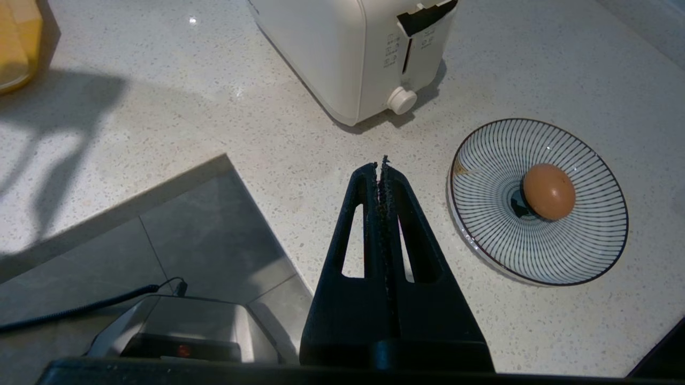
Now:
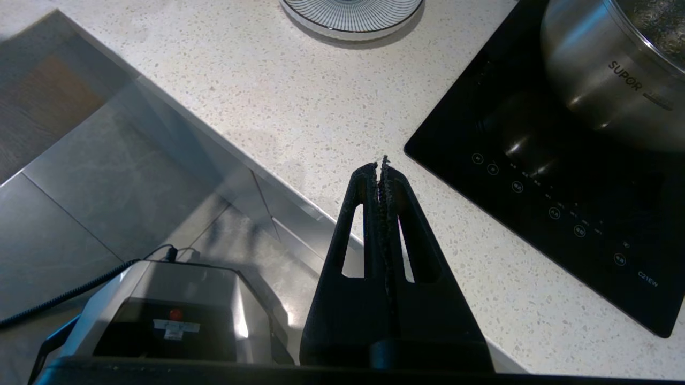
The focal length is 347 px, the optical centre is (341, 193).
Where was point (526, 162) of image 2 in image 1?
out of view
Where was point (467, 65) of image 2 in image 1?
[659, 343]
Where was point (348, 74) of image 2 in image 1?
[508, 315]
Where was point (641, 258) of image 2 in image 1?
out of view
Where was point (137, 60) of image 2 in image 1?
[285, 232]
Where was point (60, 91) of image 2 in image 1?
hidden
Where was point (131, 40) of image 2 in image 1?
[284, 206]
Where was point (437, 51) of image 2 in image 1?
[621, 311]
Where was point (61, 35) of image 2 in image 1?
[219, 171]
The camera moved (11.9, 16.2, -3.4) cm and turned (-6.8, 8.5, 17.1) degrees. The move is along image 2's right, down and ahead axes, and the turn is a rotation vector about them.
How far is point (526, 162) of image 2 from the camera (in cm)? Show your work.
Match in image 1: out of view, so can't triangulate
Depth ≈ 35.8 cm
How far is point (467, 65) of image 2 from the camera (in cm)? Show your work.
Match in image 1: (659, 343)
Lens distortion: too large to triangulate
Depth ≈ 40.0 cm
